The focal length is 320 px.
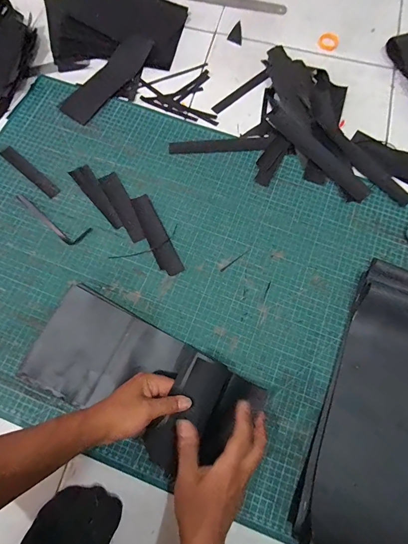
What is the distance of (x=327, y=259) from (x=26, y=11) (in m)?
0.87

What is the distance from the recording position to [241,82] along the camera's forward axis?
26.41 inches

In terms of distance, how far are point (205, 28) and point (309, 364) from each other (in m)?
0.75

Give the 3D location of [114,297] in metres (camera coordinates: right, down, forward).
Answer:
(-0.148, 0.043, 0.529)

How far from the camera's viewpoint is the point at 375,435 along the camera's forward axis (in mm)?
462

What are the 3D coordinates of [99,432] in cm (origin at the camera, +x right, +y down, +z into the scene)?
(-12.6, 19.3, 38.4)

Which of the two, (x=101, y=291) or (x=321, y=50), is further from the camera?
(x=321, y=50)

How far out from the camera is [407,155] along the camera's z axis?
2.027 feet

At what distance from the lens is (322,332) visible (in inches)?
20.26

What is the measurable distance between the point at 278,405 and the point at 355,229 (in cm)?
33.2

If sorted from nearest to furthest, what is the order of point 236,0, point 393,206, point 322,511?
point 322,511 < point 393,206 < point 236,0

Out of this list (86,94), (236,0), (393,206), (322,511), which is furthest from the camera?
(236,0)

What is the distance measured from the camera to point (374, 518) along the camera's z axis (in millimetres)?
422

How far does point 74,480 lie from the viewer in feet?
1.48

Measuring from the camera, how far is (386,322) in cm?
49.8

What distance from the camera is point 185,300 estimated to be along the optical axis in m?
0.53

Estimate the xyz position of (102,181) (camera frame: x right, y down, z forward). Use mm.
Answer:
(-192, -169, 598)

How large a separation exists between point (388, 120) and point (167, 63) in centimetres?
47.6

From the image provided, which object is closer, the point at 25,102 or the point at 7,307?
the point at 7,307

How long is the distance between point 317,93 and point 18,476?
2.587 feet

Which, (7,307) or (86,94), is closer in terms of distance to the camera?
(7,307)

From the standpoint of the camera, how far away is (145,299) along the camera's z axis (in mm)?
528

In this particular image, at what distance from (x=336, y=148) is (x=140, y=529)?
0.71 meters
